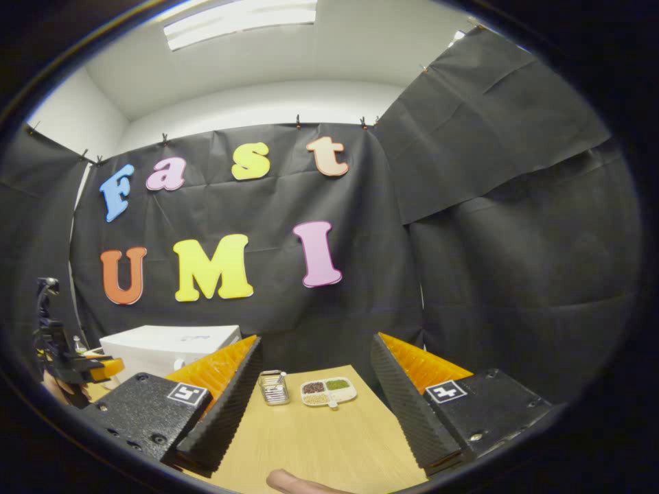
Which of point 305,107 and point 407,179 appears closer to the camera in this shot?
point 407,179

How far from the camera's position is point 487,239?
2.058ft

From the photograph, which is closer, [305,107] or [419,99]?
[419,99]

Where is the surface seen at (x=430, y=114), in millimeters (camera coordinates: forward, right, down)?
(748, 469, -669)

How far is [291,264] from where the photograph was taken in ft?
3.02

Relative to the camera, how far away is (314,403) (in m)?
0.49

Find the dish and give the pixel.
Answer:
(327,391)

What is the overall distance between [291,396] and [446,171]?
1.08 metres

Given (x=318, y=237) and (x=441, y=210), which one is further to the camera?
(x=318, y=237)

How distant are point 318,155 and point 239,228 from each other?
591 mm

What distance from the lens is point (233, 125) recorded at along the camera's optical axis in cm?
113.3

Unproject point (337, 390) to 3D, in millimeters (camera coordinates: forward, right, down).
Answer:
(578, 39, 524)

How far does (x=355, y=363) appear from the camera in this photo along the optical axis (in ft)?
2.94

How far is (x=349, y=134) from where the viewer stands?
1163 millimetres

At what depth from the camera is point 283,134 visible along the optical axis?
3.584 feet

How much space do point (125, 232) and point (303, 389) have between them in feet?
3.73

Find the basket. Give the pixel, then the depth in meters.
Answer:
(274, 387), 0.521 meters

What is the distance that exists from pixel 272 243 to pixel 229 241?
18.9cm

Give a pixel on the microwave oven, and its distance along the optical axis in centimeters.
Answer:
(162,346), 41.8 centimeters

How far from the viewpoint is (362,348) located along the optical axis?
0.92m
